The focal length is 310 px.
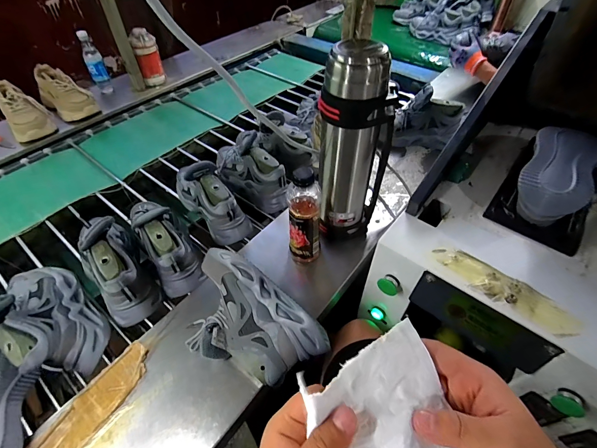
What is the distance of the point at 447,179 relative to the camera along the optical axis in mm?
652

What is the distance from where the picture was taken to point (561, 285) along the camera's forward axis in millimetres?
498

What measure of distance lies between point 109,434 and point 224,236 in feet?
1.343

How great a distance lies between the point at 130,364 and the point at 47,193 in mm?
639

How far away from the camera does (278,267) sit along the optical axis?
69.8 cm

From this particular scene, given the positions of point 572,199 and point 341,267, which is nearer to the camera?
point 572,199

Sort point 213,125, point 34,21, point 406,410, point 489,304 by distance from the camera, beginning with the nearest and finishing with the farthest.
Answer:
point 406,410 → point 489,304 → point 213,125 → point 34,21

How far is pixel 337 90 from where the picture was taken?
0.502 metres

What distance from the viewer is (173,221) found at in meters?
0.747

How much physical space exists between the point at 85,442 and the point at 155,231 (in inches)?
14.02

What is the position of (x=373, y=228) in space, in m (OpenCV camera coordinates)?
(0.184, 0.011, 0.773)

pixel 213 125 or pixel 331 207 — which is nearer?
pixel 331 207

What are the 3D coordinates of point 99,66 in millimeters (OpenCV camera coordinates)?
(-727, -575, 1150)

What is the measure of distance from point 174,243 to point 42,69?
96.4cm

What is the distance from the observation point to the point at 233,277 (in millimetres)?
561

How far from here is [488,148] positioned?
0.722 meters

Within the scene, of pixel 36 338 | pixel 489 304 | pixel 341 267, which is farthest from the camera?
pixel 341 267

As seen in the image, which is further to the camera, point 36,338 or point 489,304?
point 36,338

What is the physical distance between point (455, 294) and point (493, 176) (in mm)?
304

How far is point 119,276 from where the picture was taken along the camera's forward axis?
57.5 cm

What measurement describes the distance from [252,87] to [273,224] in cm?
82.1

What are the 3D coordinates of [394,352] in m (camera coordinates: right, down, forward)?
(0.068, 0.091, 0.223)

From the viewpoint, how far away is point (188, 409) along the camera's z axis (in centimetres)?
50.9
